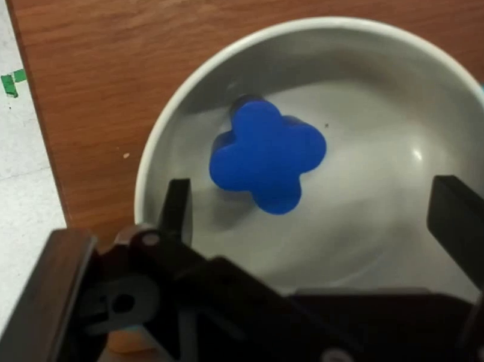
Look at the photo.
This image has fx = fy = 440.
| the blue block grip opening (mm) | 36 |
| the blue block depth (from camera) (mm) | 174 |
